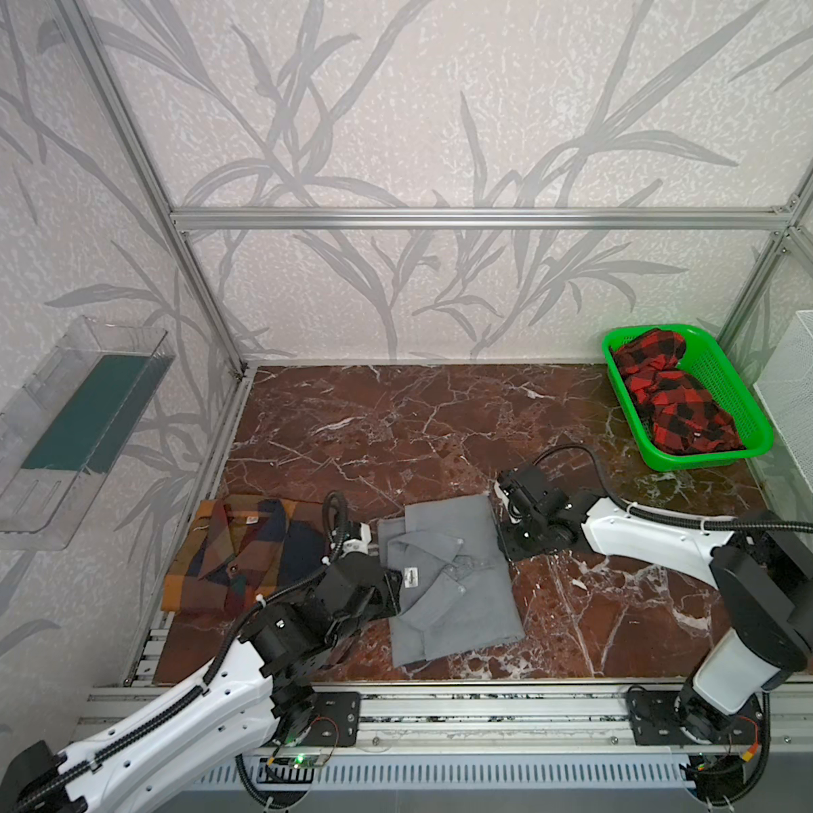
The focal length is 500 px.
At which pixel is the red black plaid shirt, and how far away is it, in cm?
(681, 416), 106.2 cm
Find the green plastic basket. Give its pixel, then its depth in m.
(703, 360), 1.182 m
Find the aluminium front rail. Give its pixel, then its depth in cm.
(393, 719), 76.7 cm
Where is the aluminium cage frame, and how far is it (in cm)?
(185, 220), 96.2 cm
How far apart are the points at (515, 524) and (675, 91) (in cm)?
76.6
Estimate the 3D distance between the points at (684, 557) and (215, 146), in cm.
97.9
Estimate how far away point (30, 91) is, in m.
0.68
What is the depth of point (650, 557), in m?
0.58
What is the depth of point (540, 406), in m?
1.17
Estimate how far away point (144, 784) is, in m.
0.51
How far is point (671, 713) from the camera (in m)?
0.76
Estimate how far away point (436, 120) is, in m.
0.86
